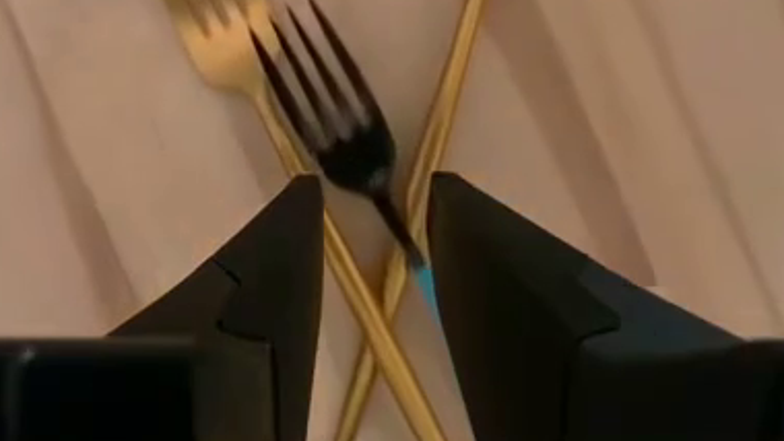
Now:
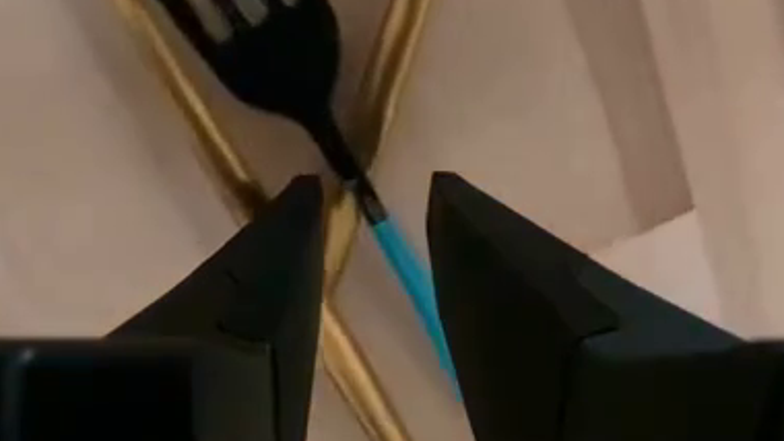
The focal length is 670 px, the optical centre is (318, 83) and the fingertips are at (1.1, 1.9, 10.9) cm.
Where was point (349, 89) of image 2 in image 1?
[400, 181]
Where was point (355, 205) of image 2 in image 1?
[405, 259]
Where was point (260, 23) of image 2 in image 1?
[349, 139]
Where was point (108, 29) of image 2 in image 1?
[260, 144]
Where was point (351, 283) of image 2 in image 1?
[404, 320]
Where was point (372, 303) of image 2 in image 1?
[419, 335]
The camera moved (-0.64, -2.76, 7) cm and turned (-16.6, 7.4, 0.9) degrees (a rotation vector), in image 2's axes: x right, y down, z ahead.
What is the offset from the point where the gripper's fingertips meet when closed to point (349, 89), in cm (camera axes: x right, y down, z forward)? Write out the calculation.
In image 1: (400, 181)
Lens distortion: small
Without the rotation = (400, 181) rotated by (16.6, -7.4, -0.9) degrees = (312, -15)
Parallax in y = -15 − 89 = -104 px
Pixels from centre = -15 − 83 = -98 px
Depth = (focal length × move down − pixels from centre × move ahead) / parallax = (670 × (-2.76) − (-98) × 7) / (-104) = (-1849.2 − (-686)) / (-104) = -1163.2 / (-104) = 11.2 cm
Right of the camera = (x − centre x) × depth / focal length = (349 − 318) × 11.2 / 670 = 0.5 cm
Down from the camera = (y − centre y) × depth / focal length = (89 − 83) × 11.2 / 670 = 0.1 cm
Offset = (right, down, depth) − fingertips = (0.5, 0.1, 11.2) − (1.1, 1.9, 10.9) = (-0.6, -1.8, 0.3) cm
Between the fingers? maybe
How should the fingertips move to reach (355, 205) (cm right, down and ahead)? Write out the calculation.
In image 1: (405, 259)
Lens distortion: small
Without the rotation = (405, 259) rotated by (16.6, -7.4, -0.9) degrees = (317, 59)
Parallax in y = 59 − 205 = -146 px
Pixels from centre = 59 − 83 = -24 px
Depth = (focal length × move down − pixels from centre × move ahead) / parallax = (670 × (-2.76) − (-24) × 7) / (-146) = (-1849.2 − (-168)) / (-146) = -1681.2 / (-146) = 11.5 cm
Right of the camera = (x − centre x) × depth / focal length = (355 − 318) × 11.5 / 670 = 0.6 cm
Down from the camera = (y − centre y) × depth / focal length = (205 − 83) × 11.5 / 670 = 2.1 cm
Offset = (right, down, depth) − fingertips = (0.6, 2.1, 11.5) − (1.1, 1.9, 10.9) = (-0.5, 0.2, 0.6) cm
Between the fingers? yes
